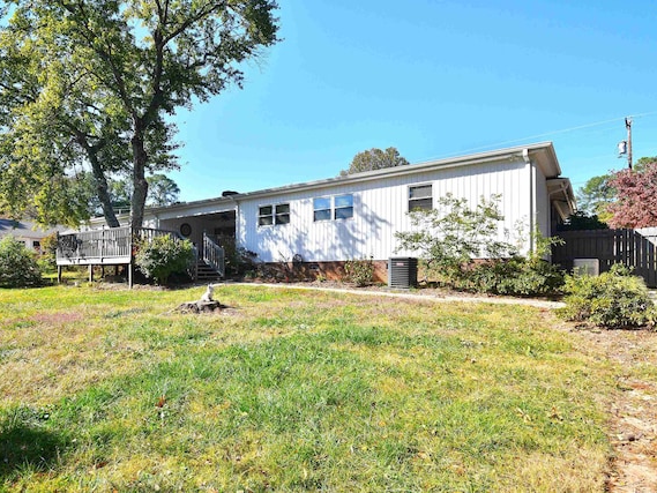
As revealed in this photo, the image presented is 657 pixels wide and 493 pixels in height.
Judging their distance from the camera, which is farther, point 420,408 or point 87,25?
point 87,25

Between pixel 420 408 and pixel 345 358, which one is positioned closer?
pixel 420 408

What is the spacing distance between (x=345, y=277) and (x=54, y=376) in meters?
10.0

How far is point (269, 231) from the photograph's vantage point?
1515 cm

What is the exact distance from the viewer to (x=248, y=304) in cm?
819

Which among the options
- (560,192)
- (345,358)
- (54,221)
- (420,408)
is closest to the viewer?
(420,408)

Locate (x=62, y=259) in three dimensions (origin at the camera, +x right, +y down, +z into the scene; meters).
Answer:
(-11.63, 0.55, 15.66)

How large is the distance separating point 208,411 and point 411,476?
1584 mm

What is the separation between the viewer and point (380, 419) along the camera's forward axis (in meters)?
2.71

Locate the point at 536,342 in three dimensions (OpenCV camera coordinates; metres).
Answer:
(2.76, 1.28, 4.99)

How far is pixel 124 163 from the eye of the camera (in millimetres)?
19739

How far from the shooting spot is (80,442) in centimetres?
234

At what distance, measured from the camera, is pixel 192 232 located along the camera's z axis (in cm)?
2011

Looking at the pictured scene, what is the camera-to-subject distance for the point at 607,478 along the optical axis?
2.12 metres

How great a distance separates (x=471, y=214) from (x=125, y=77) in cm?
1623

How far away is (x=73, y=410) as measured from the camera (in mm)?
2795

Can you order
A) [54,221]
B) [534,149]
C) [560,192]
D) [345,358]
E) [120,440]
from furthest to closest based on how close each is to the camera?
1. [54,221]
2. [560,192]
3. [534,149]
4. [345,358]
5. [120,440]

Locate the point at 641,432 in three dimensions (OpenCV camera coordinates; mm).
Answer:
(2206, 1312, 2666)

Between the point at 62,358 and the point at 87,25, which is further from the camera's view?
the point at 87,25

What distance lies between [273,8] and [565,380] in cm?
1876

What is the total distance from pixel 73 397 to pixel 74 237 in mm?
15026

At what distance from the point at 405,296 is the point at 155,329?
6.00 metres

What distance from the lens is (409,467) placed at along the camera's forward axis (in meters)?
2.17
